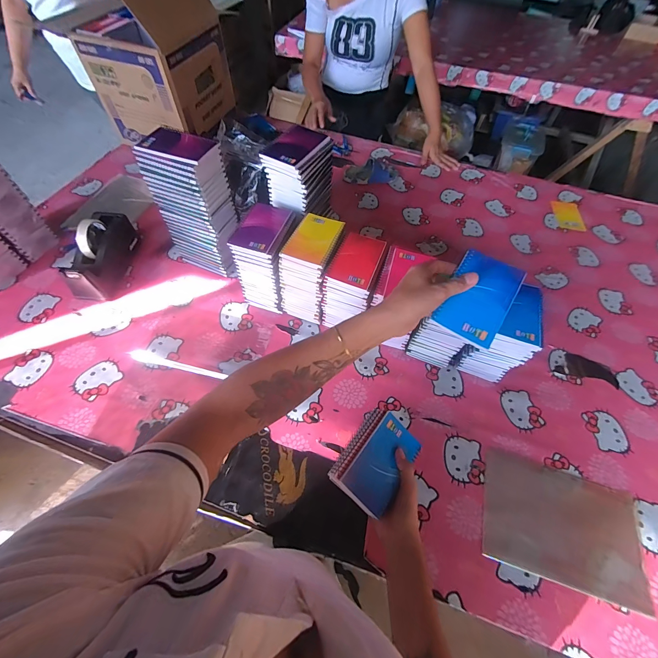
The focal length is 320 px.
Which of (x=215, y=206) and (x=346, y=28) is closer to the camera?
(x=215, y=206)

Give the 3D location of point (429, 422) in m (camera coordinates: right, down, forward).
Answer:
(0.199, 0.184, 0.621)

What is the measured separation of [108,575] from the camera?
202mm

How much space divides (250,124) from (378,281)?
3.282 ft

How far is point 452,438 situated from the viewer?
60.9cm

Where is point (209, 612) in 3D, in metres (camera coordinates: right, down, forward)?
(-0.078, 0.185, 0.210)

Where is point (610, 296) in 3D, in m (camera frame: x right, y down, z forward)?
(0.739, -0.085, 0.818)

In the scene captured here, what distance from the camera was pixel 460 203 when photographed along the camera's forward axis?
39.51 inches

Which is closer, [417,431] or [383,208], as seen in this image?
[417,431]

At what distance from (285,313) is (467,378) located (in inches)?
16.84

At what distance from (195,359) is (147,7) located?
34.96 inches

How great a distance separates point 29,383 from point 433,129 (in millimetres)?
1335

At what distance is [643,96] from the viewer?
1539mm

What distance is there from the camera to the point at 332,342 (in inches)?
14.64

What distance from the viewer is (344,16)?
1.105 meters

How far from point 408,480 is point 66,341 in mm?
745

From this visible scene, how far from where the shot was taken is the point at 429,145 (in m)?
1.100

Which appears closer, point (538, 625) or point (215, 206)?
point (538, 625)

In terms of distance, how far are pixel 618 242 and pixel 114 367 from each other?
1.390 meters

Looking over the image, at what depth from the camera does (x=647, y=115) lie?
63.09 inches

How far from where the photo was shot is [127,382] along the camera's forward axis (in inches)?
25.24

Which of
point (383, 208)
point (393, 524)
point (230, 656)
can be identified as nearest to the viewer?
point (230, 656)

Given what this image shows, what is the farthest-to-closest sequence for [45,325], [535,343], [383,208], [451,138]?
[451,138], [383,208], [45,325], [535,343]
